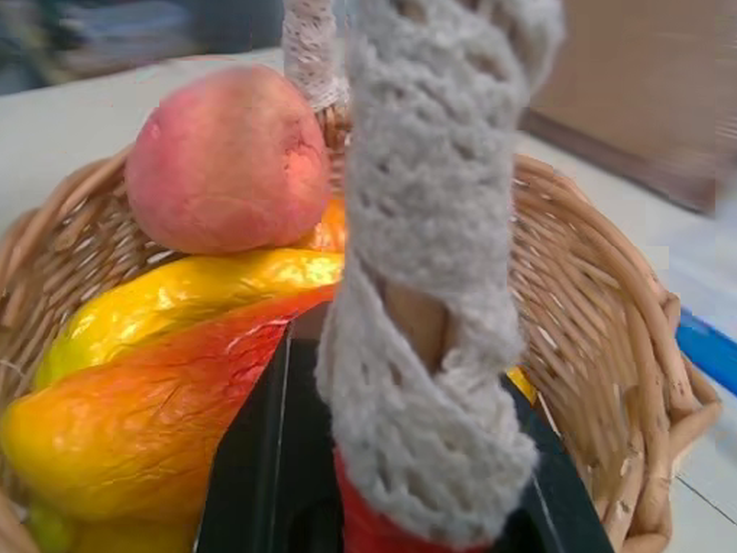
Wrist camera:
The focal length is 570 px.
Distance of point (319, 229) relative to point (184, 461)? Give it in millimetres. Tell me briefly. About 96mm.
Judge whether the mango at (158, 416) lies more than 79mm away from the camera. yes
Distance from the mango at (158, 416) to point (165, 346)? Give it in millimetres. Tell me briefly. That's roughly 20mm.
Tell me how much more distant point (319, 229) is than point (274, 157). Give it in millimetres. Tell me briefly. 28mm, approximately.
